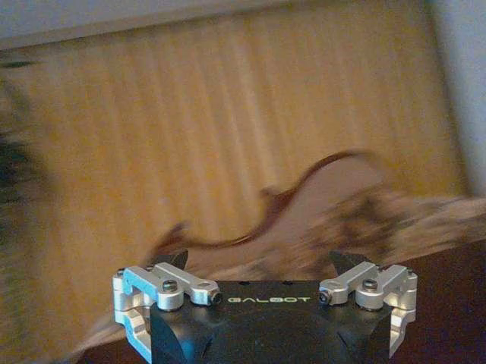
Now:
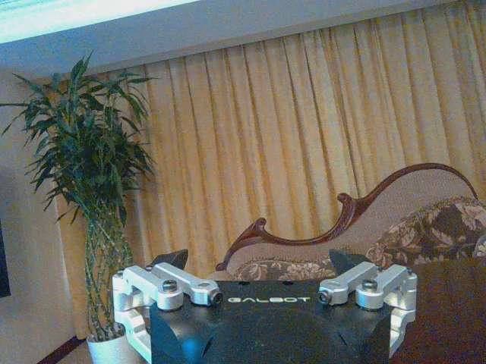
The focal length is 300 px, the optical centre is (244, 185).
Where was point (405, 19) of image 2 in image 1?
[320, 7]
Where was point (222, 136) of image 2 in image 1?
[134, 131]
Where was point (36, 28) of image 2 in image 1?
out of view
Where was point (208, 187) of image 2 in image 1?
[120, 189]
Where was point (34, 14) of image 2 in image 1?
out of view
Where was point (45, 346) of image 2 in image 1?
out of view
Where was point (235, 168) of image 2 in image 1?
[151, 166]
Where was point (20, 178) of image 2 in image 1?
out of view
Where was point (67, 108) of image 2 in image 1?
out of view
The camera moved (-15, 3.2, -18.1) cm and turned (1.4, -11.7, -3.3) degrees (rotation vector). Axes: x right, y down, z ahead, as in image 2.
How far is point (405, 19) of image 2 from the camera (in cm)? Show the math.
Same point in image 1: (320, 7)
Lens distortion: small
With the camera's turn undone = (320, 7) rotated by (-1.4, 11.7, 3.3) degrees = (399, 10)
Disparity in y = 10 - 19 = -9 px, too small to triangulate
Depth ~ 248.6 cm
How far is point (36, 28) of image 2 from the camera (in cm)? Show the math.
Same point in image 1: out of view, so can't triangulate
Depth ~ 188.4 cm
